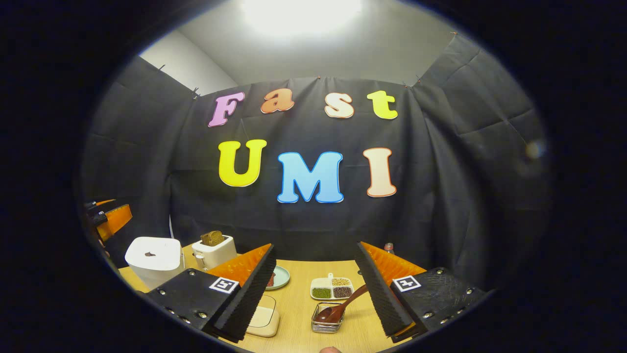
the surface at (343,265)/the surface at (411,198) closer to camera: the surface at (343,265)
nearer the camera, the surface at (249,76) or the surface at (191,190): the surface at (191,190)
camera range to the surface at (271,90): 93.6 centimeters
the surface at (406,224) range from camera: 71.7 centimeters
